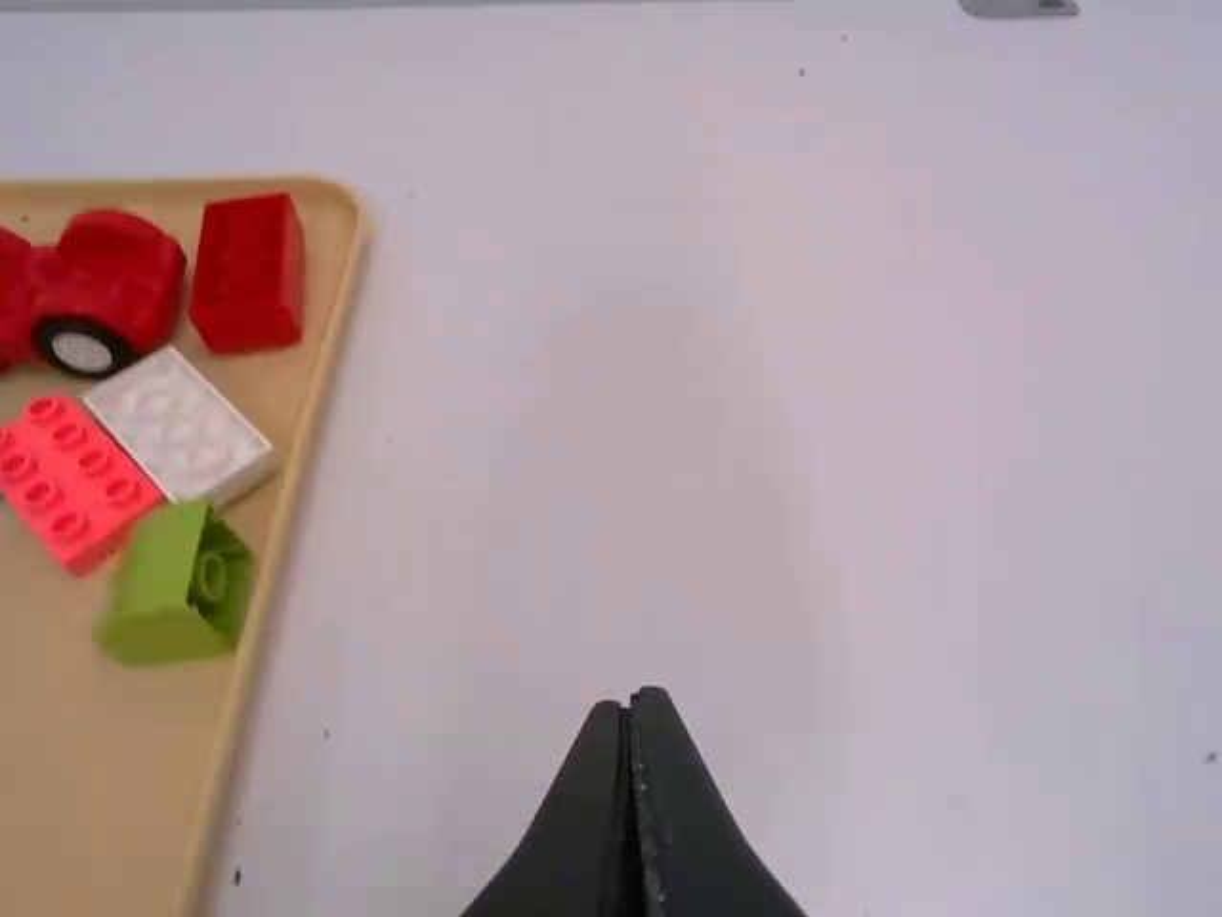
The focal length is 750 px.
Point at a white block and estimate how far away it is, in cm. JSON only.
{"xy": [184, 425], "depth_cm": 23.0}
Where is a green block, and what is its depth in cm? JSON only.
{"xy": [184, 585], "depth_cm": 18.4}
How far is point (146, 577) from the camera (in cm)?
18.6
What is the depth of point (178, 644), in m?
0.196
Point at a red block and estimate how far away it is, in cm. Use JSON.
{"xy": [251, 274], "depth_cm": 24.7}
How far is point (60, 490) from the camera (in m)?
0.218
